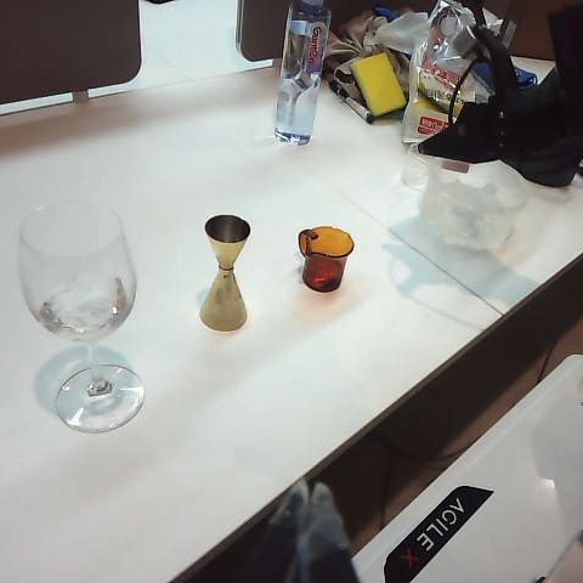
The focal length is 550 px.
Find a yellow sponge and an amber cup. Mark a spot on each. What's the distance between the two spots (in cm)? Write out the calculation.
Yellow sponge: pixel (373, 73), depth ≈ 102.0 cm
Amber cup: pixel (324, 245), depth ≈ 66.9 cm
Gap across the image ≈ 35.4 cm
Depth gap = 102.0 - 66.9 = 35.1 cm
Distance = √(gap across the image² + depth gap²) = √(35.4² + 35.1²) = 49.9 cm
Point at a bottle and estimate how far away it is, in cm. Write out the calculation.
Pixel: (306, 35)
Edge pixels: (281, 68), (319, 74)
Apparent size = √((319 - 281)² + (74 - 68)²) = 38 px
Physical size ≈ 5.9 cm
Distance from the camera = focal length × physical size / apparent size = 550 × 5.9 / 38 = 85.4 cm
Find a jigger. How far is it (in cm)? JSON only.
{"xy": [222, 312], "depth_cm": 58.9}
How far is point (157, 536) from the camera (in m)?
0.44
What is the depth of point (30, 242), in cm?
38.4
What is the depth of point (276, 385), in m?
0.57
